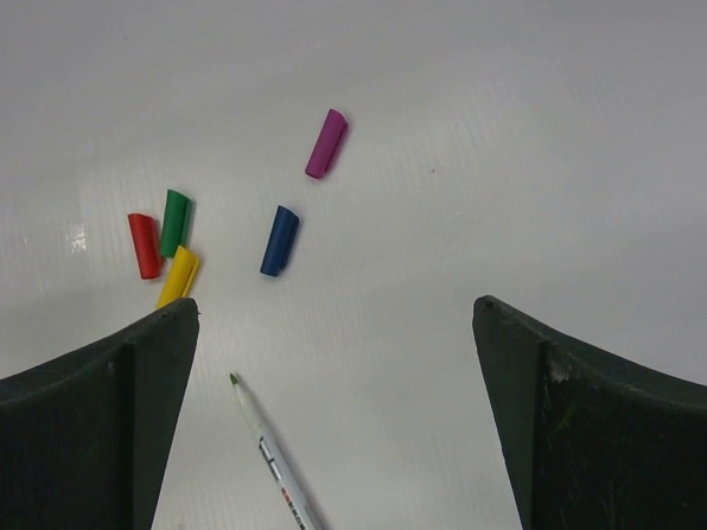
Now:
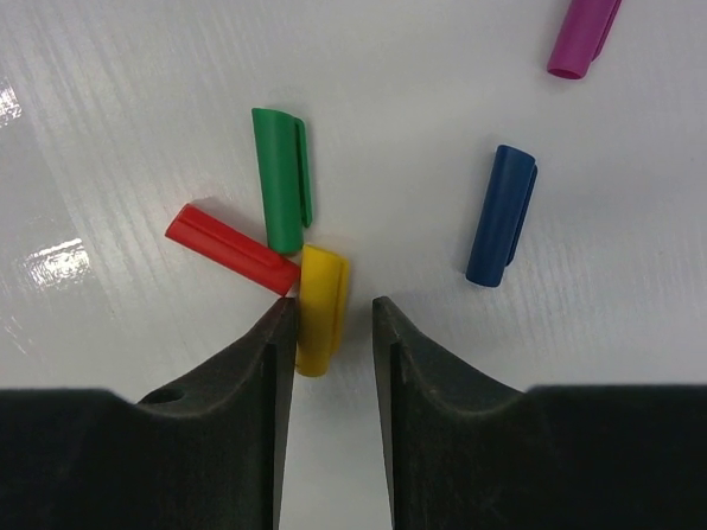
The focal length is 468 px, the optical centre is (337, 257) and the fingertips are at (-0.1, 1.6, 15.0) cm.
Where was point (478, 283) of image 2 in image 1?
[264, 273]
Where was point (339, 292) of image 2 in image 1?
[193, 274]
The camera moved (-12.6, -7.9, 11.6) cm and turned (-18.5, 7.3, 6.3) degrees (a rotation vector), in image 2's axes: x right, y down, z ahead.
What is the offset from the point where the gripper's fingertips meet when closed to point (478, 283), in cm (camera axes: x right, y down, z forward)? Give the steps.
Match in image 1: (264, 273)
Lens distortion: small
Without the rotation = (264, 273) rotated by (18.5, -7.3, -6.3) degrees = (190, 128)
Shift in x = 190 - 478 = -288 px
Pixels from centre = 190 - 337 = -147 px
Depth = (focal length × move right - pixels from centre × move ahead) / shift = (468 × (-12.6) - (-147) × 11.6) / (-288) = (-5896.8 - (-1705.2)) / (-288) = -4191.6 / (-288) = 14.6 cm
Right of the camera = (x - centre x) × depth / focal length = (478 - 337) × 14.6 / 468 = 4.4 cm
Down from the camera = (y - centre y) × depth / focal length = (283 - 257) × 14.6 / 468 = 0.8 cm
Offset = (right, down, depth) - fingertips = (4.4, 0.8, 14.6) - (-0.1, 1.6, 15.0) = (4.5, -0.8, -0.4) cm
Between the fingers? maybe
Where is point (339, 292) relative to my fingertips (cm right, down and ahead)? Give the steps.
Match in image 1: (193, 274)
Lens distortion: small
Without the rotation = (193, 274) rotated by (18.5, -7.3, -6.3) degrees = (112, 137)
Shift in x = 112 - 339 = -227 px
Pixels from centre = 112 - 337 = -225 px
Depth = (focal length × move right - pixels from centre × move ahead) / shift = (468 × (-12.6) - (-225) × 11.6) / (-227) = (-5896.8 - (-2610)) / (-227) = -3286.8 / (-227) = 14.5 cm
Right of the camera = (x - centre x) × depth / focal length = (339 - 337) × 14.5 / 468 = 0.1 cm
Down from the camera = (y - centre y) × depth / focal length = (292 - 257) × 14.5 / 468 = 1.1 cm
Offset = (right, down, depth) - fingertips = (0.1, 1.1, 14.5) - (-0.1, 1.6, 15.0) = (0.2, -0.5, -0.5) cm
Between the fingers? yes
